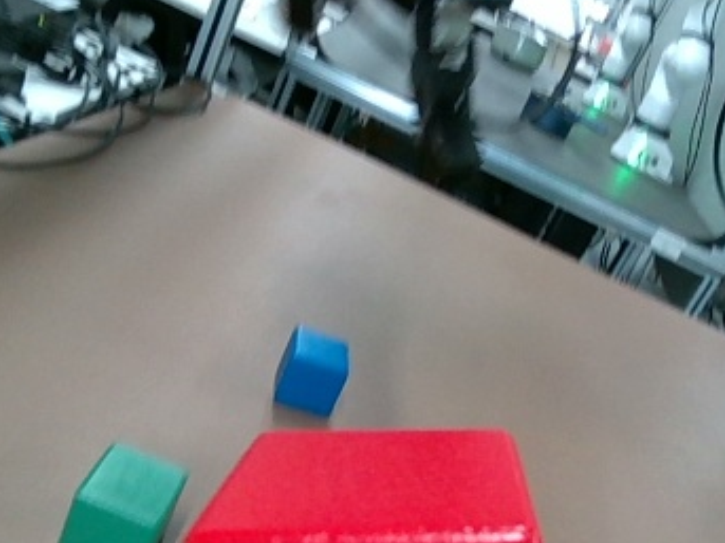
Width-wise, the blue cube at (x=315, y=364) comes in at 5.6 cm.
